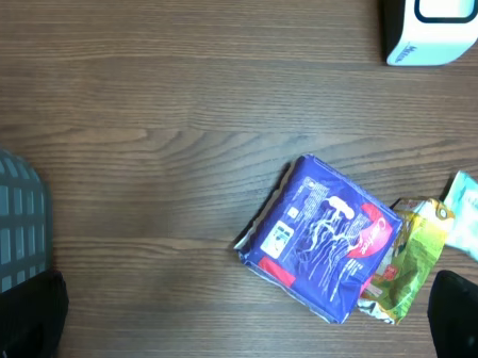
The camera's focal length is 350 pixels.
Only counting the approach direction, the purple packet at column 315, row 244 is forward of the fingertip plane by 19.9 centimeters.
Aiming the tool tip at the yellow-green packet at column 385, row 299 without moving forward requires 14.3 centimeters to the right and 19.6 centimeters down.
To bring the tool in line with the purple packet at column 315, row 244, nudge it right.
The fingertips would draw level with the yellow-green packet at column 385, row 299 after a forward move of 17.9 centimeters.
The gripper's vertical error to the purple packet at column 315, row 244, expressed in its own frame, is 14.3 centimeters down.
